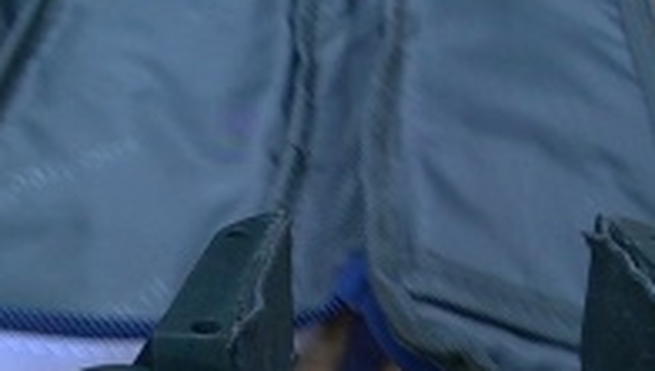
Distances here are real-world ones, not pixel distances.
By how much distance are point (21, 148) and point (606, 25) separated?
18.3cm

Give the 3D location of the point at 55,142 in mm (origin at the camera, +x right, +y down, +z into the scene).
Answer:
(-79, -12, 220)

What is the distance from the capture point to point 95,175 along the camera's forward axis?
0.211m

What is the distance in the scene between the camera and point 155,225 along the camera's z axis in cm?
19.9

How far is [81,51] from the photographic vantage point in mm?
244

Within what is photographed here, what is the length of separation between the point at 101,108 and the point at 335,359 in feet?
0.358

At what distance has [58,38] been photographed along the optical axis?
0.249 meters

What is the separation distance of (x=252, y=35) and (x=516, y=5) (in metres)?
0.088

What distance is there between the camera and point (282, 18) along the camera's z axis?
0.854ft

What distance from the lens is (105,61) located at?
24.2 centimetres

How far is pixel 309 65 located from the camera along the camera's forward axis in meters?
0.241

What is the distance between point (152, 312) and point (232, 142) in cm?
6.0

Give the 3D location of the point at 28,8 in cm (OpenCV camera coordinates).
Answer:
(-9.7, -5.7, 25.0)

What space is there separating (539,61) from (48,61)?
0.502 ft

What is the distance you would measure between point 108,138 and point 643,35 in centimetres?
17.0

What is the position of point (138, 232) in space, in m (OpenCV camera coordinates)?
(-0.050, 0.013, 0.198)

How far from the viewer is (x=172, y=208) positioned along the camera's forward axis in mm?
202

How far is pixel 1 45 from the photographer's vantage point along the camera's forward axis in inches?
9.30
